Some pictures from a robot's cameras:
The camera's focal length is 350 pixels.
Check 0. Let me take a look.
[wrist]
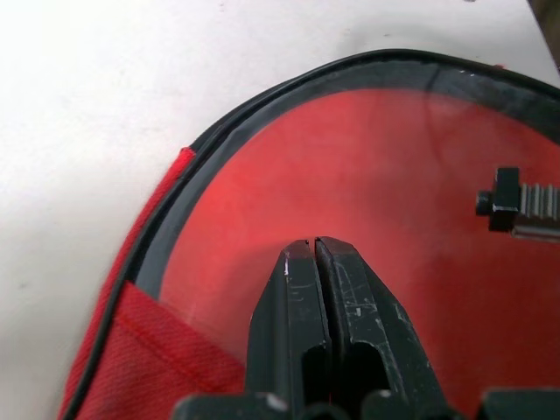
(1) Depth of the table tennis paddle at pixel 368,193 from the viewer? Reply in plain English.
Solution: Measured from the camera, the table tennis paddle at pixel 368,193 is 11.8 cm away.
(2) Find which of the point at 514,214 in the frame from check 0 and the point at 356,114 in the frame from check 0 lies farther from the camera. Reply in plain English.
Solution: As for the point at 514,214 in the frame from check 0 and the point at 356,114 in the frame from check 0, the farther away is the point at 356,114 in the frame from check 0.
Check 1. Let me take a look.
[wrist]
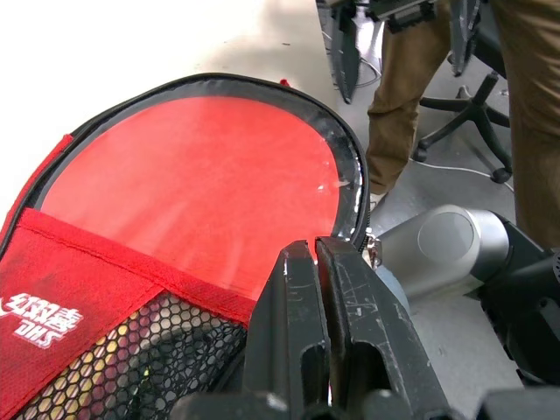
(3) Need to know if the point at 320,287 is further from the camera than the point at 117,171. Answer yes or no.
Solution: No.
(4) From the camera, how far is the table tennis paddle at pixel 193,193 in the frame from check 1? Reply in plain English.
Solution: The photo places the table tennis paddle at pixel 193,193 in the frame from check 1 at a depth of 17.6 cm.
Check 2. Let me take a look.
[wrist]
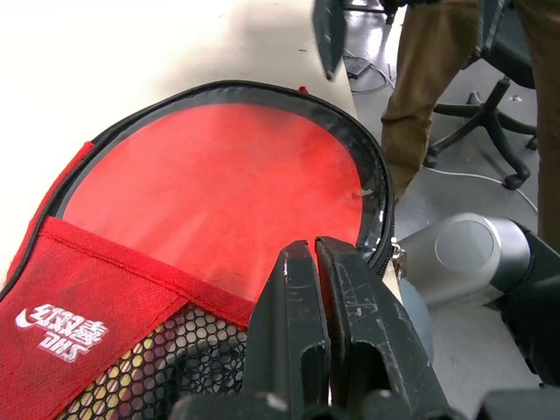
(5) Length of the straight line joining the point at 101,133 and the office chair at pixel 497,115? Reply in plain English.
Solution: The actual distance between the point at 101,133 and the office chair at pixel 497,115 is close to 145.1 cm.
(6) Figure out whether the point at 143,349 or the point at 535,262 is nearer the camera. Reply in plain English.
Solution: Comparing how far the point at 535,262 and the point at 143,349 are from the camera, the nearer is the point at 143,349.
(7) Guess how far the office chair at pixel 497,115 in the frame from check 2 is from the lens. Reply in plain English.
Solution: The range from the camera to the office chair at pixel 497,115 in the frame from check 2 is 126.7 cm.
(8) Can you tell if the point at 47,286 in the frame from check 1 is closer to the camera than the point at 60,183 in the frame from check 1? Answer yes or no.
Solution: Yes.
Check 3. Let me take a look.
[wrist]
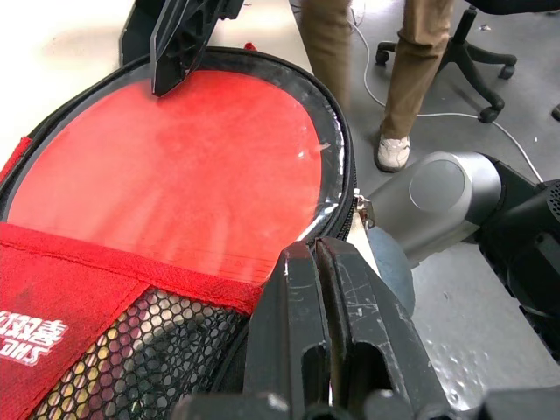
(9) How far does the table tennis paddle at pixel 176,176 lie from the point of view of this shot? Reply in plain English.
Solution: The distance between the lens and the table tennis paddle at pixel 176,176 is 15.6 cm.
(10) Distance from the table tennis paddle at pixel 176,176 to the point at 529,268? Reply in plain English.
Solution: The 3D distance between the point at 529,268 and the table tennis paddle at pixel 176,176 comes to 24.7 cm.
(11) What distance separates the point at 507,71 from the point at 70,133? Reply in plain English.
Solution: The estimated distance from the point at 70,133 to the point at 507,71 is 160.5 cm.
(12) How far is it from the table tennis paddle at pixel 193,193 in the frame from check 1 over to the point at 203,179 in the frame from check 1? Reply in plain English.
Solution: The segment joining the table tennis paddle at pixel 193,193 in the frame from check 1 and the point at 203,179 in the frame from check 1 has a length of 1.2 cm.
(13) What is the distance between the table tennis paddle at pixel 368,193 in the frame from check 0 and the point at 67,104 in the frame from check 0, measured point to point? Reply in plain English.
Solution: From the table tennis paddle at pixel 368,193 in the frame from check 0 to the point at 67,104 in the frame from check 0 it is 12.2 cm.
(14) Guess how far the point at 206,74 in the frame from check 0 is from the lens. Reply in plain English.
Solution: In camera coordinates, the point at 206,74 in the frame from check 0 has a depth of 15.0 cm.
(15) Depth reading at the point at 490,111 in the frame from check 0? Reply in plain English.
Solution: Seen from the camera, the point at 490,111 in the frame from check 0 lies at a depth of 13.8 cm.
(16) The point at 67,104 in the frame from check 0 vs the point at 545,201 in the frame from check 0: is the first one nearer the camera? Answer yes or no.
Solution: No.
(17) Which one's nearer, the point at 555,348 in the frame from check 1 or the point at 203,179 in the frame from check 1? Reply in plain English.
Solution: Comparing the point at 555,348 in the frame from check 1 with the point at 203,179 in the frame from check 1, the nearer to the camera is the point at 203,179 in the frame from check 1.
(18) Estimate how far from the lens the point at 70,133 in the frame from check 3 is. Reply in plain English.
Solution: The distance from the camera to the point at 70,133 in the frame from check 3 comes out to 18.2 cm.
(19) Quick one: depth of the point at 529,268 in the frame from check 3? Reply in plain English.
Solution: In camera coordinates, the point at 529,268 in the frame from check 3 has a depth of 24.1 cm.
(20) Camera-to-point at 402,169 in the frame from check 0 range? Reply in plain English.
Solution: The photo places the point at 402,169 in the frame from check 0 at a depth of 12.3 cm.
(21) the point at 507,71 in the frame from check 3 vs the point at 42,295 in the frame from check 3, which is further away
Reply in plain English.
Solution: Looking at the point at 507,71 in the frame from check 3 and the point at 42,295 in the frame from check 3, the one further back is the point at 507,71 in the frame from check 3.
